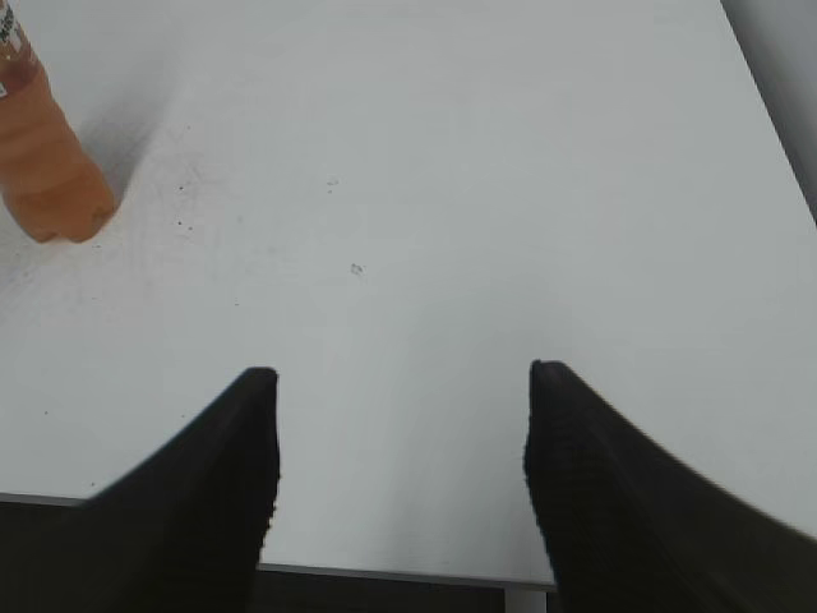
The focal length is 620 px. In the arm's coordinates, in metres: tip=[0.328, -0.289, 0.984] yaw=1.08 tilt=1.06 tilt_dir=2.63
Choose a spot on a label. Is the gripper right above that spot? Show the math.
Label: pixel (18, 60)
Going straight down, the gripper lands at: (386, 611)
Offset right in the picture ≈ -0.199 m
Offset up in the picture ≈ 0.252 m
Picture right, in the arm's axes = (cos(yaw), sin(yaw)) = (cos(1.08), sin(1.08)) = (0.471, 0.882)
Picture up, in the arm's axes = (-sin(yaw), cos(yaw)) = (-0.882, 0.471)
Move = offset right × picture right + offset up × picture up = -0.199 × (0.471, 0.882) + 0.252 × (-0.882, 0.471) = (-0.316, -0.057) m
New position = tip + move = (0.328, -0.289) + (-0.316, -0.057) = (0.012, -0.346) m
Distance to move = √((-0.316)² + (-0.057)²) = 0.321 m
Lined up (within 0.02 m)? 0.321 ≥ 0.02, so no
